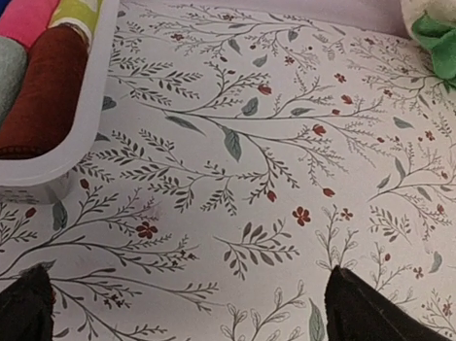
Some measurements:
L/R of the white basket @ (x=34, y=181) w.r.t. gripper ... left
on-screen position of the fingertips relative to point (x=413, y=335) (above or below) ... above
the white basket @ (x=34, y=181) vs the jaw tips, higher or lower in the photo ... higher
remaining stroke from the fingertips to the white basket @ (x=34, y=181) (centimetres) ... 5.5
